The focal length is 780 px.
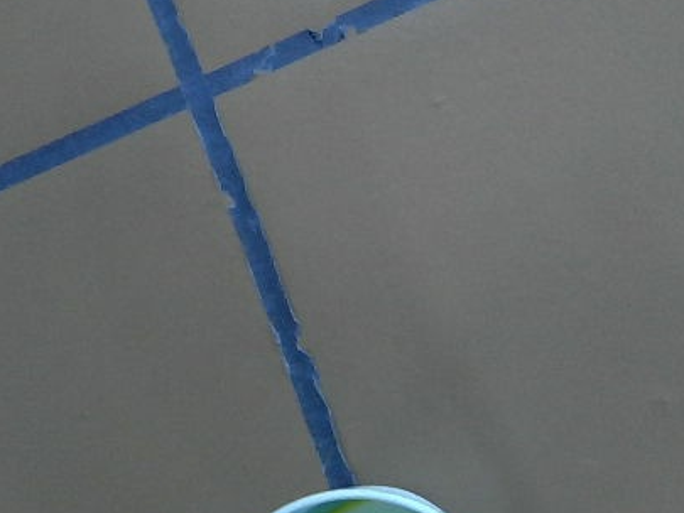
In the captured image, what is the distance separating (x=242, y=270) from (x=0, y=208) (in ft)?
0.321

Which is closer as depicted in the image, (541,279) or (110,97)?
(541,279)

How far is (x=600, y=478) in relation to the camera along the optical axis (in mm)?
256

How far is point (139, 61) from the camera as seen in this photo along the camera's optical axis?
29.6 cm

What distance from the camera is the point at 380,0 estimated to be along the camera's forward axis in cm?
28.8

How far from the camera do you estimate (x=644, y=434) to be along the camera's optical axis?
257 millimetres

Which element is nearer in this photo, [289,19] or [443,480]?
[443,480]

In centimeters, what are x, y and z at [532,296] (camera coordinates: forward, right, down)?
(26.7, 6.5, 1.3)

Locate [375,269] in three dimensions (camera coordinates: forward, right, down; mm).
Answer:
(274, 12, 4)

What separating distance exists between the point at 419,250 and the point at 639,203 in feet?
0.248

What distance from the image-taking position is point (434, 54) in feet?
0.928

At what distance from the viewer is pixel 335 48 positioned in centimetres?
28.8

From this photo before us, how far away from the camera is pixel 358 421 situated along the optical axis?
0.877ft

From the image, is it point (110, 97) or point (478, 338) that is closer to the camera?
point (478, 338)

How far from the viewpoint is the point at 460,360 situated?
0.874 ft

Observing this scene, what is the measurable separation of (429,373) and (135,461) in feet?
0.354

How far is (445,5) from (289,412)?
15.6cm

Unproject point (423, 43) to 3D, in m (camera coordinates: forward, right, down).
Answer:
(0.284, 0.029, -0.078)

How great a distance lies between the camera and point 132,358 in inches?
11.01

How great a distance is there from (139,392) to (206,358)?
0.027 m

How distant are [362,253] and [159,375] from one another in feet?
0.277
